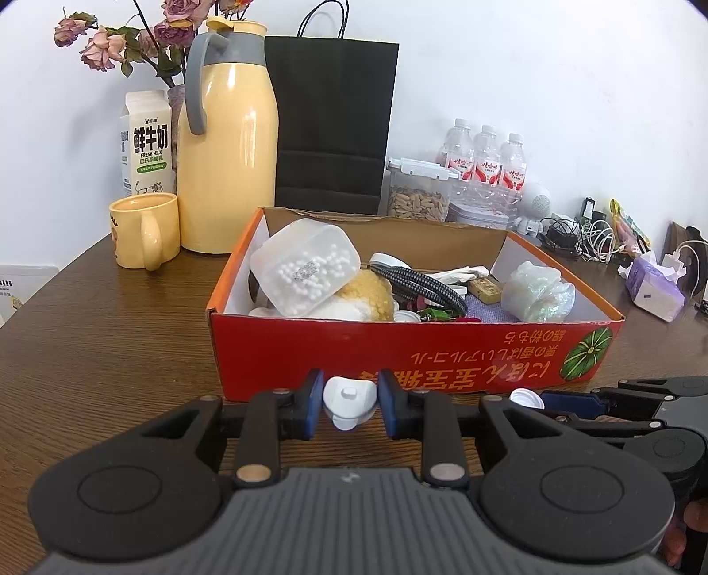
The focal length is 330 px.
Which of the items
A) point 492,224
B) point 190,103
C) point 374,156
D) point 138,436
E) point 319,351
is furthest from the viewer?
point 492,224

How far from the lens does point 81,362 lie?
0.660 feet

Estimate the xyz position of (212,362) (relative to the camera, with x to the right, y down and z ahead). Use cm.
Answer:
(-10.7, 5.1, 23.4)

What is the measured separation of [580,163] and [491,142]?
0.942ft

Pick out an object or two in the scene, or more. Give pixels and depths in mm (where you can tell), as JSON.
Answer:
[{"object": "yellow thermos jug", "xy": [228, 141], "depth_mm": 342}, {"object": "braided cable", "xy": [421, 282]}, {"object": "seed container", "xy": [417, 189], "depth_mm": 513}, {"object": "black paper bag", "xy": [332, 120], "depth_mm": 470}, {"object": "red cardboard box", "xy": [397, 354], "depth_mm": 192}, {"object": "yellow mug", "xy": [143, 231], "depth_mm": 303}]

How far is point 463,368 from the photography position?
20.8 cm

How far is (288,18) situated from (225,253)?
46.9 centimetres

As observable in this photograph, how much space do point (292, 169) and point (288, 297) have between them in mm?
368

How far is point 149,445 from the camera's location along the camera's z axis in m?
0.061

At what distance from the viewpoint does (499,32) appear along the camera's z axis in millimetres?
478

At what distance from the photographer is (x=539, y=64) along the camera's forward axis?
0.512m

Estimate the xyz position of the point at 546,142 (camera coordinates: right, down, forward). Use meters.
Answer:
(0.445, -0.350, 0.604)

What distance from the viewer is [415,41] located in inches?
19.45

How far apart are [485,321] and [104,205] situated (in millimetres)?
778

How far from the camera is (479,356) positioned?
204 mm

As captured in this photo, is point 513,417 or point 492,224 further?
point 492,224

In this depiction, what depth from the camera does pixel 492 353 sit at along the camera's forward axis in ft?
0.669

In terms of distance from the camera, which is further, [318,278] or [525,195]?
[525,195]
